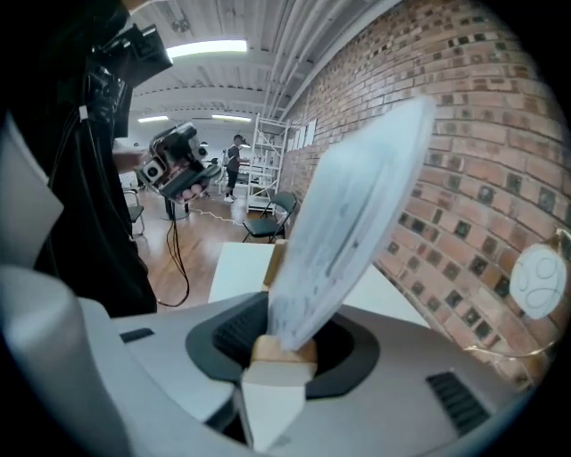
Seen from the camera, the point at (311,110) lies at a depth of 1.27 m.
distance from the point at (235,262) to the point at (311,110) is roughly 1.77 m
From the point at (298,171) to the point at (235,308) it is 1.74 m.
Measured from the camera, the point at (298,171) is 1.63 m away.
